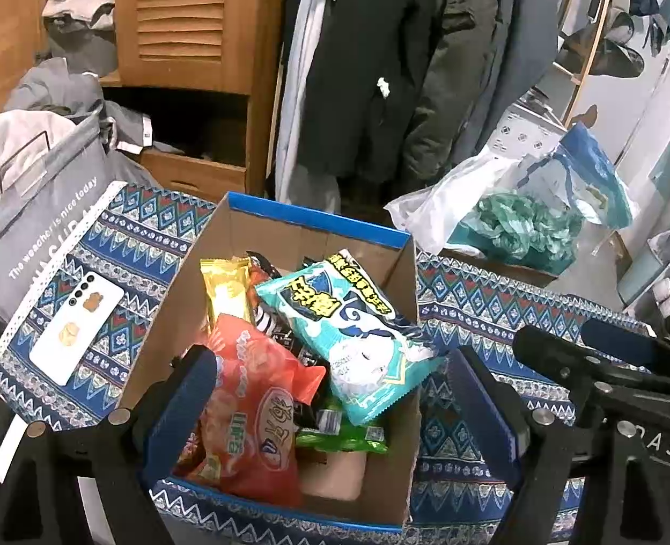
<question>Measure the straight-line distance from the spot at (571,242) to the spot at (377,119). Give it in cm. Reply in plain English.</question>
<answer>They're about 48 cm apart.</answer>
<question>What's the 3D distance the spot at (343,272) to the spot at (321,331) (cm)? Reply in plain English.</question>
<answer>Approximately 6 cm.</answer>
<question>Which is more close to camera, the spot at (571,242) or the spot at (429,353)? Reply in plain English.</question>
<answer>The spot at (429,353), by the look of it.</answer>
